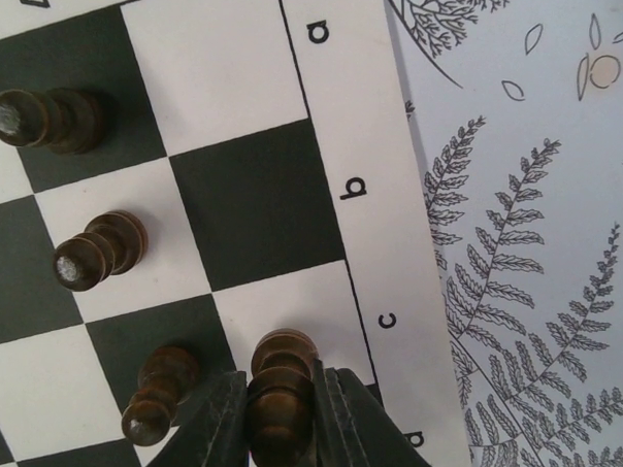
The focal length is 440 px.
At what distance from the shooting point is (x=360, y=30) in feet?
0.344

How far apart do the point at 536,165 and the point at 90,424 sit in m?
0.142

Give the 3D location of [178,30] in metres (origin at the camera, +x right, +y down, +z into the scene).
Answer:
(-0.032, -0.048, 0.103)

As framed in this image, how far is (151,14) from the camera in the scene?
0.334 ft

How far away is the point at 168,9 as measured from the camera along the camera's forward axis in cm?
10.2

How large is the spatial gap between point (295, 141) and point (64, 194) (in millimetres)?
61

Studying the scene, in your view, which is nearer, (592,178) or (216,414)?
(216,414)

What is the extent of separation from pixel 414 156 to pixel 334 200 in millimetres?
22

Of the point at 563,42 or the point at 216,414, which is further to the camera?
the point at 563,42

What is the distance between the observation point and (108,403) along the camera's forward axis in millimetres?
123

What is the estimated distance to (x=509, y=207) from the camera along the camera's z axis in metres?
0.117

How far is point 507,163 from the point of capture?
0.115m

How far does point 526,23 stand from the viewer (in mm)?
108

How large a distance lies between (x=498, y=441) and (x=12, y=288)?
0.474 feet

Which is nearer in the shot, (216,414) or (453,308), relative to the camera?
(216,414)

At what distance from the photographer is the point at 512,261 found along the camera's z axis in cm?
12.0

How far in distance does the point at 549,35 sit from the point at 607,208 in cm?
4.6

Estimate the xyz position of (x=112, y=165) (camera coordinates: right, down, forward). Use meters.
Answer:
(-0.050, -0.017, 0.109)

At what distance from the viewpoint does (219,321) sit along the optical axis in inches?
4.68

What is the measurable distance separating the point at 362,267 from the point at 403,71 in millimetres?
50

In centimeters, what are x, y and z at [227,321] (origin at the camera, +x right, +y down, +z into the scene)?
(-2.3, 2.4, 11.9)
